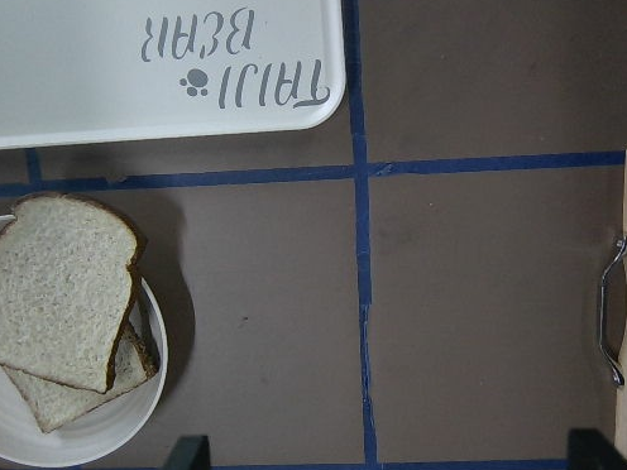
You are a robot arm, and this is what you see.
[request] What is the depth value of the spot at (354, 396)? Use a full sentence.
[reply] The estimated depth of the spot at (354, 396) from the camera is 46.1cm.
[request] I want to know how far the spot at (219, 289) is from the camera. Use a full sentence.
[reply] The spot at (219, 289) appears at a camera distance of 45.6cm.
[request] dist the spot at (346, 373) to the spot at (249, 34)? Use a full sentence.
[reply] The spot at (249, 34) lies at a distance from the spot at (346, 373) of about 26.4cm.
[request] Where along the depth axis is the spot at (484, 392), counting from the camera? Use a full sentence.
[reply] The distance between the lens and the spot at (484, 392) is 45.0cm.
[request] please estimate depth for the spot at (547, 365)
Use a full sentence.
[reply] The distance from the camera to the spot at (547, 365) is 44.1cm.
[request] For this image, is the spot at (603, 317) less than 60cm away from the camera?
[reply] Yes
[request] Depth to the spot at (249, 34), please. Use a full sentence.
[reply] The spot at (249, 34) appears at a camera distance of 41.5cm.
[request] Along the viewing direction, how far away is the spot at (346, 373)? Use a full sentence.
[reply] The spot at (346, 373) appears at a camera distance of 45.8cm.
